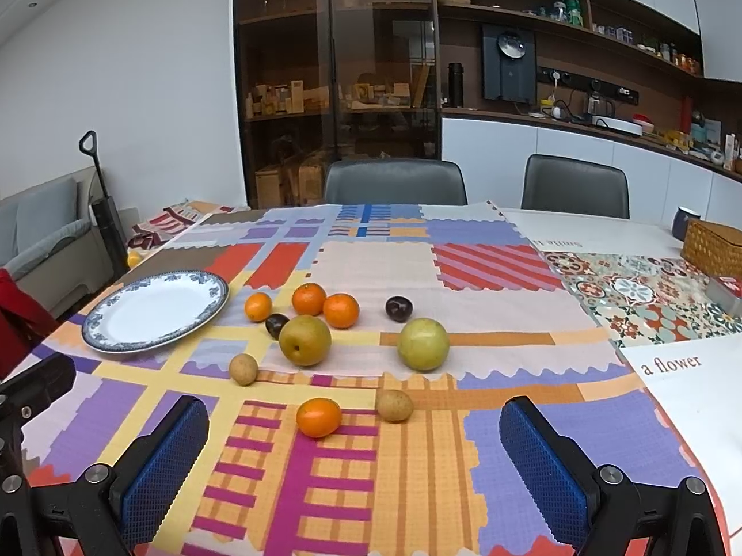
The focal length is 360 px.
With 12 o'clock as straight ahead, which is closer to the direction of the empty blue-rimmed white plate @ (x=156, y=317) for a viewer in front of the camera looking back at it: 3 o'clock or 9 o'clock?
3 o'clock
Suppose the green pear @ (x=422, y=344) is rotated so it points at the brown pear @ (x=304, y=340). Does it then point right or left in the camera's view?
left
Where would the empty blue-rimmed white plate @ (x=156, y=317) land, top or bottom, once the image is given a quarter-turn clockwise?
top
